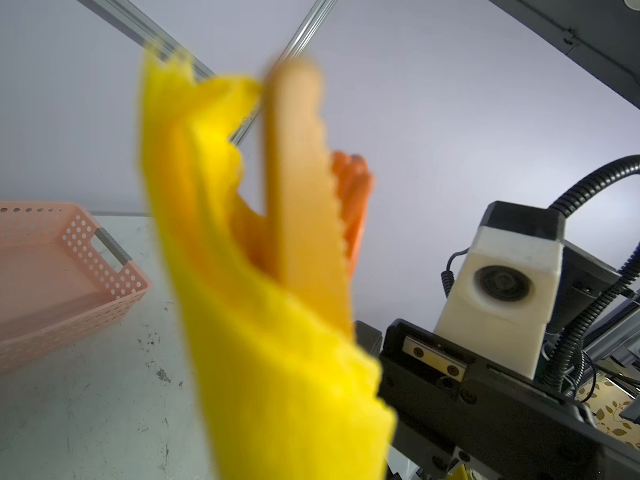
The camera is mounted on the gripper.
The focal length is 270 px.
What's the range from the camera to point 427,65?
A. 125 cm
B. 69 cm
-> B
Which one is closer up, point 522,180 or point 40,166?
A. point 522,180
B. point 40,166
-> B
Camera-to-point 615,289 range?
A. 11 cm
B. 7 cm
C. 18 cm
D. 30 cm
-> C
How far would I have to move to get from point 40,166 to point 522,180 in a straight line?
A. 230 cm
B. 153 cm
C. 101 cm
D. 67 cm
-> C
Which is farther away in this picture, point 453,347 or point 37,122?
A. point 37,122
B. point 453,347
-> A
How far off is point 495,463 from whoever took this picture?
A. 5 cm
B. 15 cm
C. 3 cm
D. 9 cm
-> B
